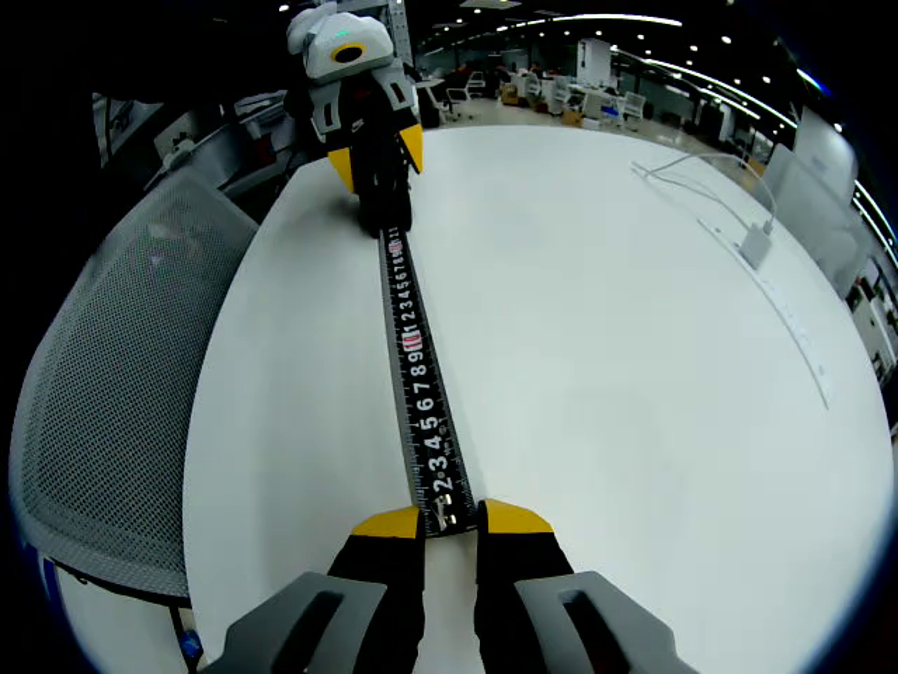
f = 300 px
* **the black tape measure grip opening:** 1.0 inches
